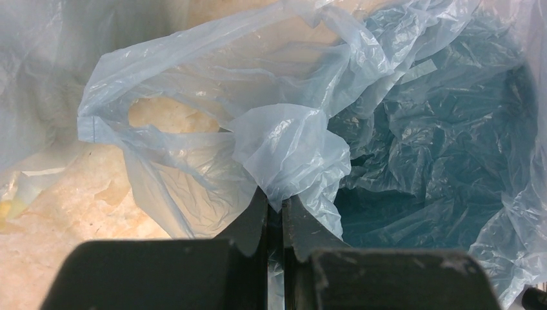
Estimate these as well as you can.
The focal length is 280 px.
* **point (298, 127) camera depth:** 128 mm
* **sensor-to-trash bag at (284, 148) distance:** 125 mm
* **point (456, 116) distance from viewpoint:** 258 mm
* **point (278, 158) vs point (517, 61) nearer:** point (278, 158)
